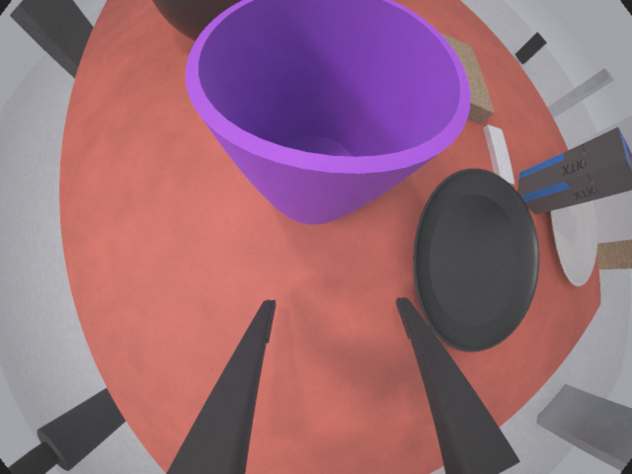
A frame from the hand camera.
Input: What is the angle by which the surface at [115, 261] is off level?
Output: Approximately 0 degrees.
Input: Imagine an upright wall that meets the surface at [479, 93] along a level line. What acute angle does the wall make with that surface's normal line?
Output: Approximately 0 degrees.
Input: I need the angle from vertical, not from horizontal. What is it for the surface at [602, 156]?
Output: Approximately 0 degrees.
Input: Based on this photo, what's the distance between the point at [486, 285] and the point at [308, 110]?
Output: Approximately 0.204 metres.
